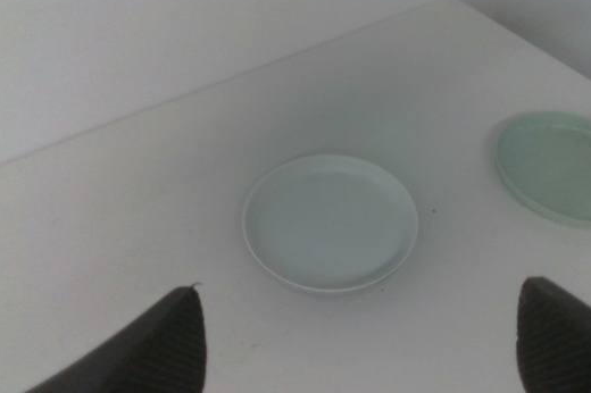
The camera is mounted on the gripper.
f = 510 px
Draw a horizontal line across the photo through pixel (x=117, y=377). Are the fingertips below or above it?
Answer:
above
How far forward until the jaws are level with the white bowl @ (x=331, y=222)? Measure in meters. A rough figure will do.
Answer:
about 0.41 m
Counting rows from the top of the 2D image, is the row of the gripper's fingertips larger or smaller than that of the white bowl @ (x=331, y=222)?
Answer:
larger
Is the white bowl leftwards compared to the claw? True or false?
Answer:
true
